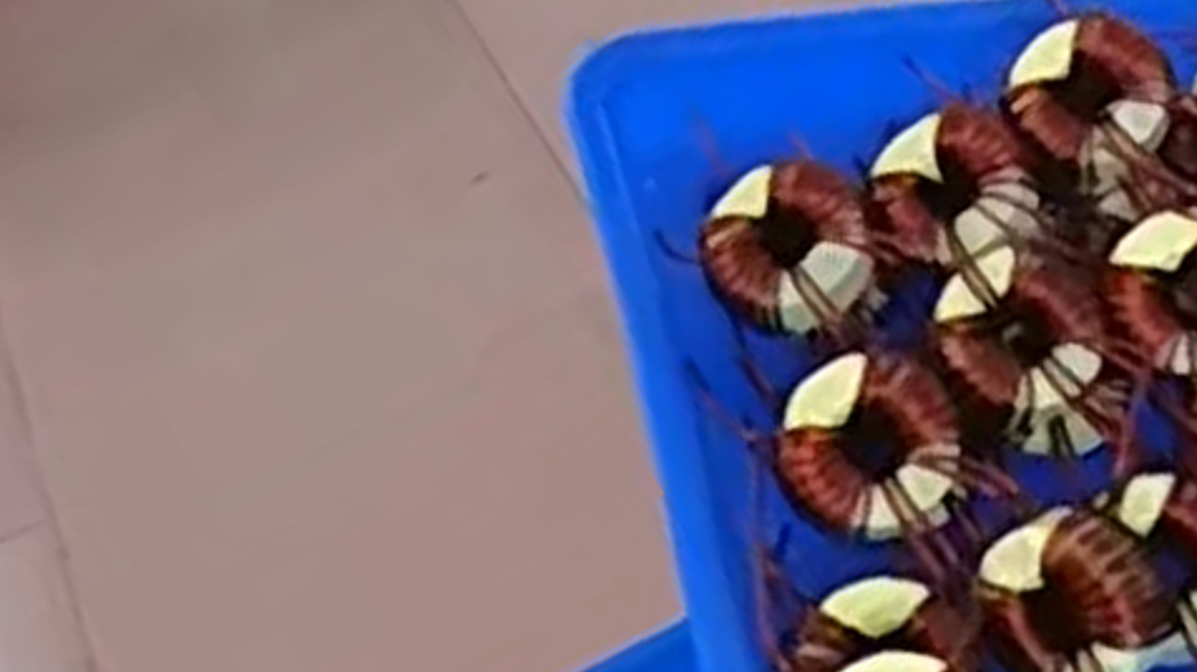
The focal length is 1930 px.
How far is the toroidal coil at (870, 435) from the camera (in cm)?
42.5
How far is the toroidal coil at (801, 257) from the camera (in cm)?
46.2
